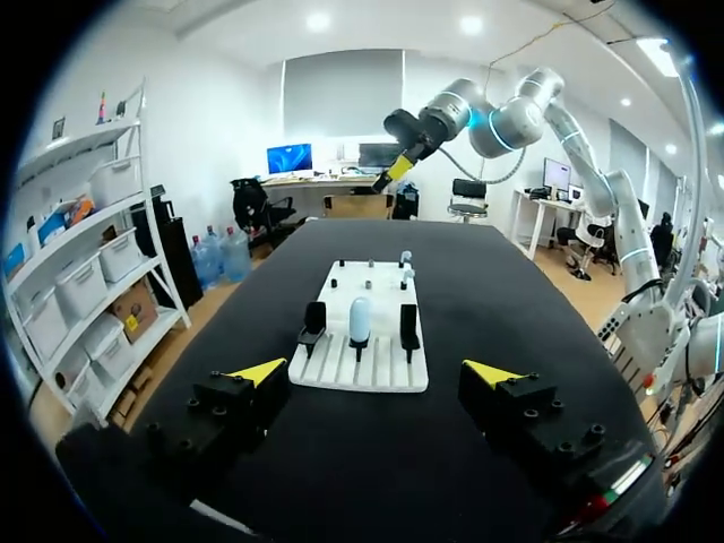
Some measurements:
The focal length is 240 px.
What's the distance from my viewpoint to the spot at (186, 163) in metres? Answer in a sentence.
The z-distance from the camera to the spot at (186, 163) is 1.49 metres.

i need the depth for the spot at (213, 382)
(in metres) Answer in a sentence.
As far as I can tell, the spot at (213, 382) is 0.06 metres from the camera.

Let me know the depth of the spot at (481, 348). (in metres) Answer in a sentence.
Along the camera's viewing axis, the spot at (481, 348) is 0.29 metres out.

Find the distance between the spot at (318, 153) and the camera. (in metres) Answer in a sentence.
As far as I can tell, the spot at (318, 153) is 2.63 metres from the camera.

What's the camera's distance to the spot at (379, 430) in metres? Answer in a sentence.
The spot at (379, 430) lies at roughly 0.20 metres from the camera.

